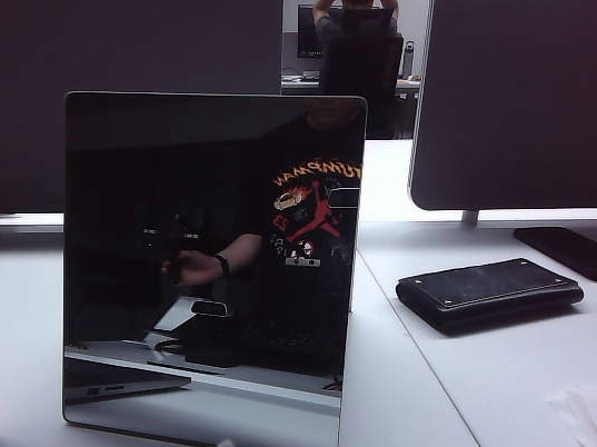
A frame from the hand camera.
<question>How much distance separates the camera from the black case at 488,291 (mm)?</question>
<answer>500 millimetres</answer>
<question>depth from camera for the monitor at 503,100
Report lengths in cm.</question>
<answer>69.6 centimetres</answer>
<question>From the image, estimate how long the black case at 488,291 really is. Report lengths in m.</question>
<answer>0.178 metres</answer>
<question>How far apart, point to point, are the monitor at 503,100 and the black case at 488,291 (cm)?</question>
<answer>33.8 centimetres</answer>
